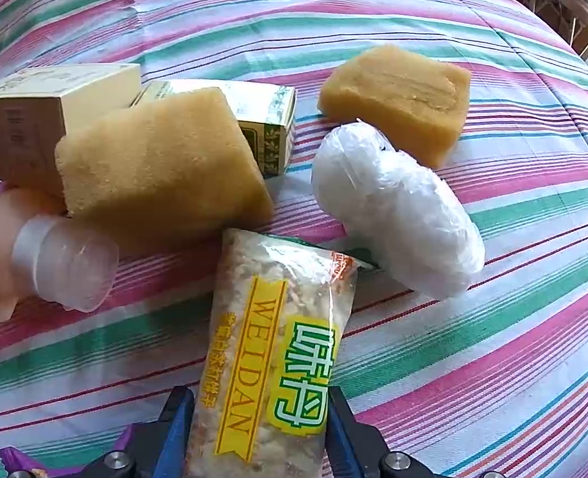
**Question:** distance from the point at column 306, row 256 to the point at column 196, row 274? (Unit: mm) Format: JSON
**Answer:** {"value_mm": 48}

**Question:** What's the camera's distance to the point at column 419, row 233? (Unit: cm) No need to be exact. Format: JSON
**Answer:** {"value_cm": 10}

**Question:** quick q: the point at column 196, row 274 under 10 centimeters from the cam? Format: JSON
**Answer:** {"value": false}

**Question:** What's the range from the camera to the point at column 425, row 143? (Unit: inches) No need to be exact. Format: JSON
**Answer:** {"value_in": 6}

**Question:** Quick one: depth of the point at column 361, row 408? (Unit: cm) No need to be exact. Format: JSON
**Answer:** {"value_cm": 12}

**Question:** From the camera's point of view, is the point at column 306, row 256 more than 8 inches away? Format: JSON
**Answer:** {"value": false}

